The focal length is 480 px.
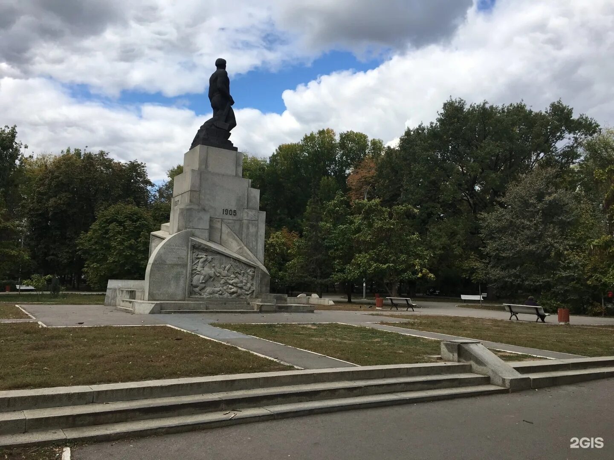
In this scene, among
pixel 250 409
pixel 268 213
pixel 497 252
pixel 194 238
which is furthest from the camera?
pixel 268 213

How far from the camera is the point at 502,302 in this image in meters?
39.5

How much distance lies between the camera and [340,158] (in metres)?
61.4

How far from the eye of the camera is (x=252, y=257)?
63.2 feet

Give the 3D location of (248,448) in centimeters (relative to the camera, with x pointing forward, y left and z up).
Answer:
(489, 59, -223)

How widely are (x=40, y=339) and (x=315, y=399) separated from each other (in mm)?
5692

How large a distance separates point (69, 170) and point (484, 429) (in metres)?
42.8

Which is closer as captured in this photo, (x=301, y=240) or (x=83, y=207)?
(x=301, y=240)

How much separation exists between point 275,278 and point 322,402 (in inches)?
1234

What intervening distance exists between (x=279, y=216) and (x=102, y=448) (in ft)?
169

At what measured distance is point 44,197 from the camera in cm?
4169

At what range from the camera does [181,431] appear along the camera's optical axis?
5273mm

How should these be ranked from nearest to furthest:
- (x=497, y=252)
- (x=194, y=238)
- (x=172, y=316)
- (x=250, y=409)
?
(x=250, y=409), (x=172, y=316), (x=194, y=238), (x=497, y=252)

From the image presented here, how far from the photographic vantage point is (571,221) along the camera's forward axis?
98.1 ft

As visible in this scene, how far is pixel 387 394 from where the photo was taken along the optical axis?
7.06m

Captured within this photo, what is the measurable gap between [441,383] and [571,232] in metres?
26.7

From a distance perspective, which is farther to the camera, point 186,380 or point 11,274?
point 11,274

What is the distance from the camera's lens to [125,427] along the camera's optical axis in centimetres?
514

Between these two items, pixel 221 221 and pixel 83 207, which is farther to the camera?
pixel 83 207

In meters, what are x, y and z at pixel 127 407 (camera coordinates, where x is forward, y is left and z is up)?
(5.38, 2.01, -2.00)

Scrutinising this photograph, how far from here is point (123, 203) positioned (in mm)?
39344

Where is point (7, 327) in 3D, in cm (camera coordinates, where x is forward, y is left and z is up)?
(1038, 648, -212)

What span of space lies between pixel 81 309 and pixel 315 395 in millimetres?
13175
